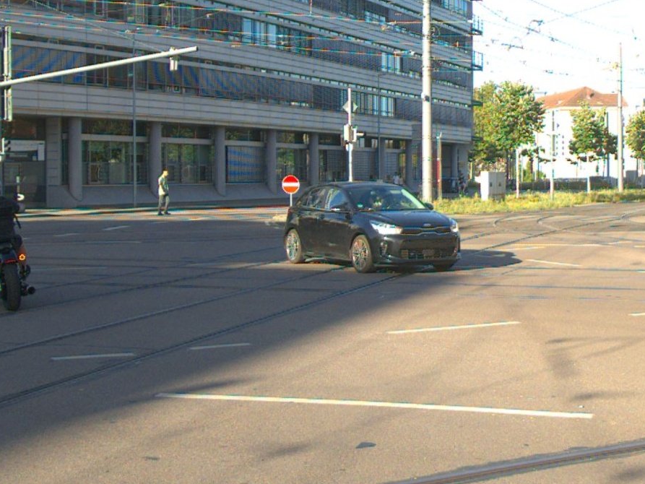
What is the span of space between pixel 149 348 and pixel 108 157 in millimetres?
58774

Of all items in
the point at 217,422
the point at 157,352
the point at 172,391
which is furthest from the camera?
the point at 157,352

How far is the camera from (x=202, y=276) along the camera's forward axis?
61.5 feet

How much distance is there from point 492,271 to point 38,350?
31.1 feet

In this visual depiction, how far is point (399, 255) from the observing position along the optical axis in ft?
62.6

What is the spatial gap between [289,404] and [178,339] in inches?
148

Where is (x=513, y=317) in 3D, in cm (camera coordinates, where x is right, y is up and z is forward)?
(206, -77, 1250)

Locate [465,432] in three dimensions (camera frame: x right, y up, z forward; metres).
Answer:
(0.86, -1.09, 7.04)

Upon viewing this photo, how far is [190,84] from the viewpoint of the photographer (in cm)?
6453

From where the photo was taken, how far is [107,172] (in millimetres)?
60724

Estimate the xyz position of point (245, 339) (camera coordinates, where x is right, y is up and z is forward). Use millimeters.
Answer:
(-730, -884, 11218)

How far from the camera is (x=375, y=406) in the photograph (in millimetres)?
7751

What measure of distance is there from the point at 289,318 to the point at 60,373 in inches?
149

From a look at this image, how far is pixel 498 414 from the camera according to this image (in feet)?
24.7

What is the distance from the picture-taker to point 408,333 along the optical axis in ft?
37.5

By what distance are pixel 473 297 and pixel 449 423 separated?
7.53 m

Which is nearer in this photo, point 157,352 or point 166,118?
point 157,352

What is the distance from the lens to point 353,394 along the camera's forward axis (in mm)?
8296

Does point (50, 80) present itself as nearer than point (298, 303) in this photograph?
No

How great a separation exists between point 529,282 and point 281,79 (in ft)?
189

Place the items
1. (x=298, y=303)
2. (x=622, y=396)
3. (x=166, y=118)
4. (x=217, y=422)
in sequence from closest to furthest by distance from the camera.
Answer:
(x=217, y=422) → (x=622, y=396) → (x=298, y=303) → (x=166, y=118)

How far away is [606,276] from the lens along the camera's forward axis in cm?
1740
